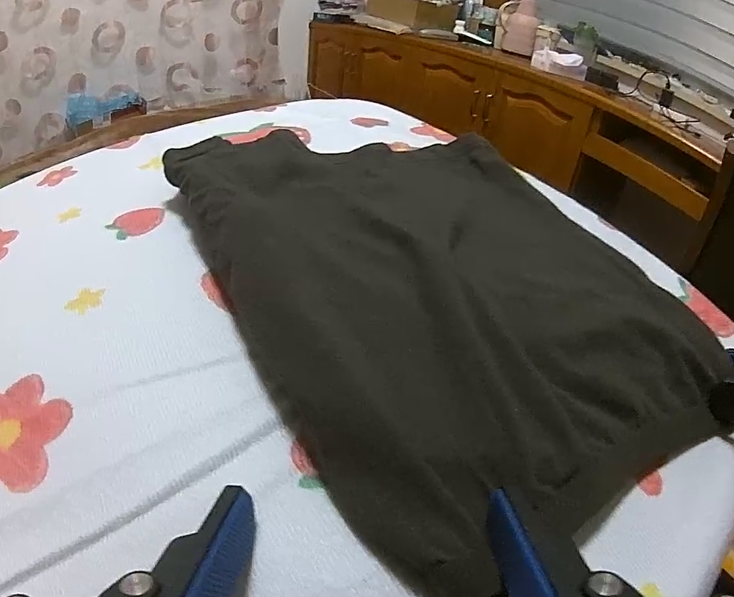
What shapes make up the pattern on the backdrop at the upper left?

Rings and circles

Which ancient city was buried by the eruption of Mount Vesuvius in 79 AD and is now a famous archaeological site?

Pompeii was buried by the eruption of Mount Vesuvius.

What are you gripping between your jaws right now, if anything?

Your jaws are apart and don't appear to be gripping anything.

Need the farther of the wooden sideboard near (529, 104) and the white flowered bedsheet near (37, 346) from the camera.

The more distant is the wooden sideboard.

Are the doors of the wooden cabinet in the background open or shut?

The cabinet doors are shut.

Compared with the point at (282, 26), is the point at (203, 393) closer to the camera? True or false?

True.

